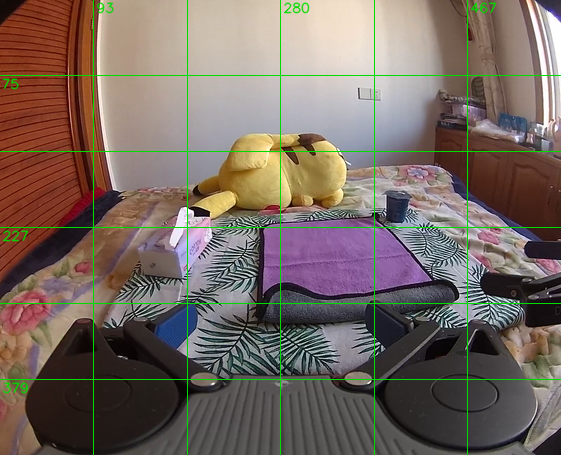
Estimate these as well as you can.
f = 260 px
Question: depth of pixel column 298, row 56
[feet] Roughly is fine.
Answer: Pixel column 298, row 56 appears at a camera distance of 4 feet.

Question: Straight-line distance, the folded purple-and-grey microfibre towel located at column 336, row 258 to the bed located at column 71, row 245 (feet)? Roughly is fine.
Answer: Measured point to point, the folded purple-and-grey microfibre towel located at column 336, row 258 and the bed located at column 71, row 245 are 2 feet apart.

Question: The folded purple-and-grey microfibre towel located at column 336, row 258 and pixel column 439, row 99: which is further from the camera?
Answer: Of the folded purple-and-grey microfibre towel located at column 336, row 258 and pixel column 439, row 99, the one farther from the camera is pixel column 439, row 99.

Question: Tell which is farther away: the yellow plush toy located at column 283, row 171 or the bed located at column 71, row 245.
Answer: Between the yellow plush toy located at column 283, row 171 and the bed located at column 71, row 245, the greater distance from the camera belongs to the yellow plush toy.

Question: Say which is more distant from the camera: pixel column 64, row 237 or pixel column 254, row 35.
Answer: Of the pair pixel column 64, row 237 and pixel column 254, row 35, the one farther out is pixel column 254, row 35.

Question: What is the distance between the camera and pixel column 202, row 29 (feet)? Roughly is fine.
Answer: The estimated depth of pixel column 202, row 29 from the camera is 4 feet.

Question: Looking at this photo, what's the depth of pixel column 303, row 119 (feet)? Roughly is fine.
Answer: The depth of pixel column 303, row 119 is 5 feet.

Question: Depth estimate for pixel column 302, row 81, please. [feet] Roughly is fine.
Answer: The z-distance from the camera to pixel column 302, row 81 is 5 feet.

